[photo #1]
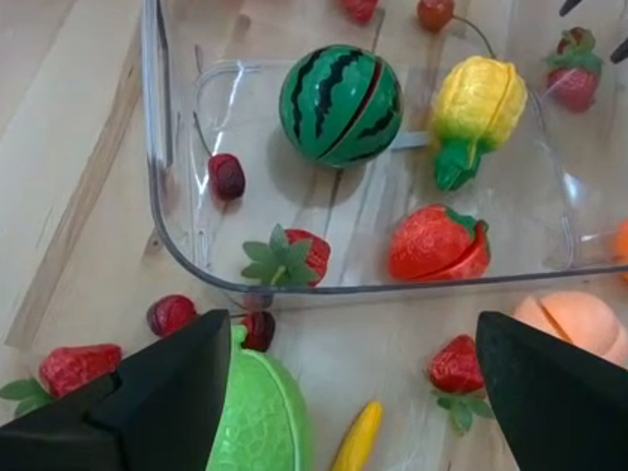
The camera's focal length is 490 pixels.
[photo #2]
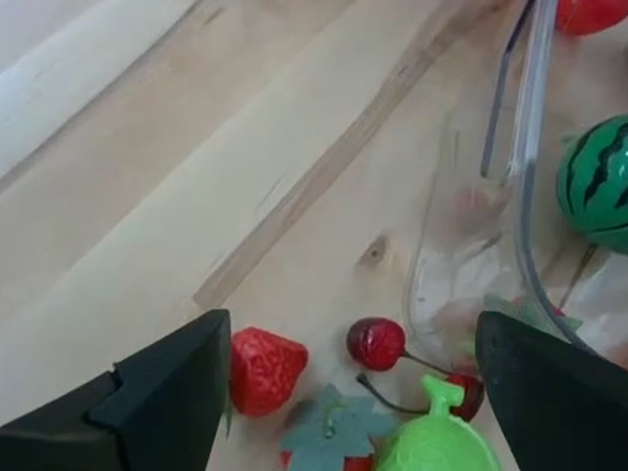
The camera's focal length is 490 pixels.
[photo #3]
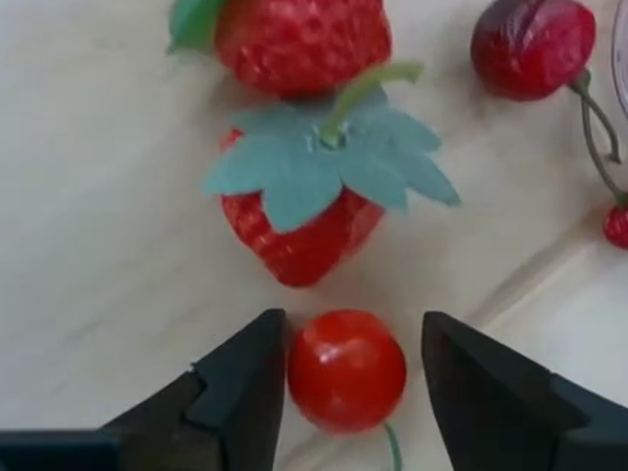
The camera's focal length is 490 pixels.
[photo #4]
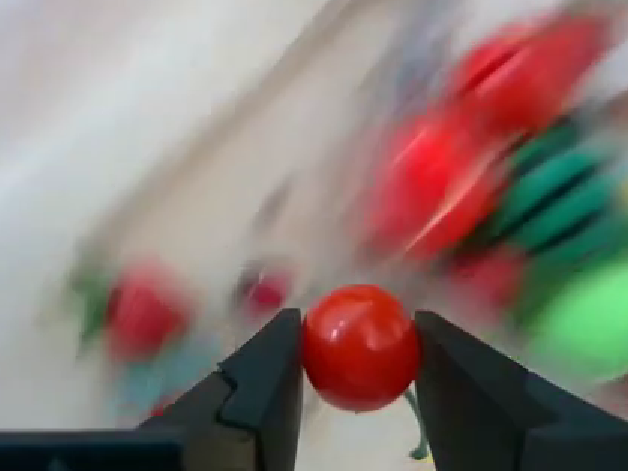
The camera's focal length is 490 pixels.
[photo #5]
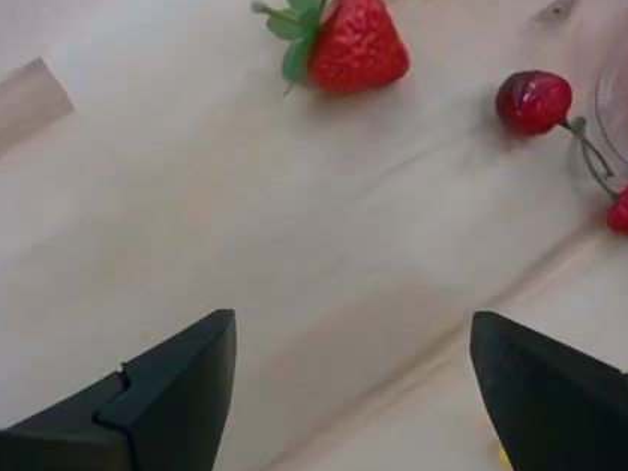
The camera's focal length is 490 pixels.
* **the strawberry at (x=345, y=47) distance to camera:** 147 mm
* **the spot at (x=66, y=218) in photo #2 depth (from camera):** 201 mm
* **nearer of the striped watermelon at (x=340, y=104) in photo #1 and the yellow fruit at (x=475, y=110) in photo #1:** the striped watermelon
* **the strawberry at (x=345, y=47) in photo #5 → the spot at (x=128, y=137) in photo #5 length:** 82 mm
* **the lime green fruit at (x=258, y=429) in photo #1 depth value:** 194 mm
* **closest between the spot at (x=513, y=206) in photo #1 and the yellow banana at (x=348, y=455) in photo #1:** the yellow banana at (x=348, y=455) in photo #1
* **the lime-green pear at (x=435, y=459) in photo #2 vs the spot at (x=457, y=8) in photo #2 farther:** the spot at (x=457, y=8) in photo #2
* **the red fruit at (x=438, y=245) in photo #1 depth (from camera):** 238 mm
